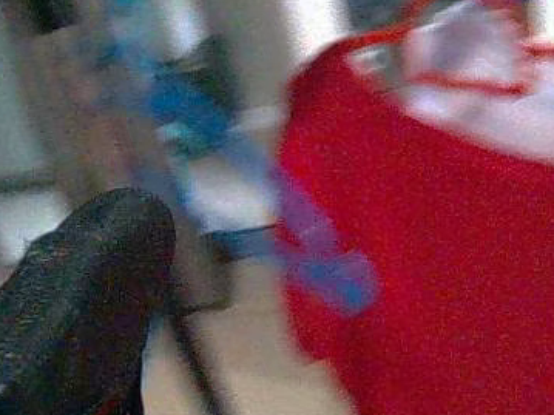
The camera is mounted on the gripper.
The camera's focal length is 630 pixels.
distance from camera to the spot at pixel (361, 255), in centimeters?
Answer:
Around 46.6 cm.
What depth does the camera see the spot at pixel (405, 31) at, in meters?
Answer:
About 0.341 m from the camera.
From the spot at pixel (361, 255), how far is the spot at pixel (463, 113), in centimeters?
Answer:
About 12.8 cm, straight-line.
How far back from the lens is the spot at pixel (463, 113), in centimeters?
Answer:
Estimated at 41.7 cm.
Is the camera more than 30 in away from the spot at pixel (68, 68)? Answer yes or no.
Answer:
no
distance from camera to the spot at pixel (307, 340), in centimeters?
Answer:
I'd estimate 57.6 cm.
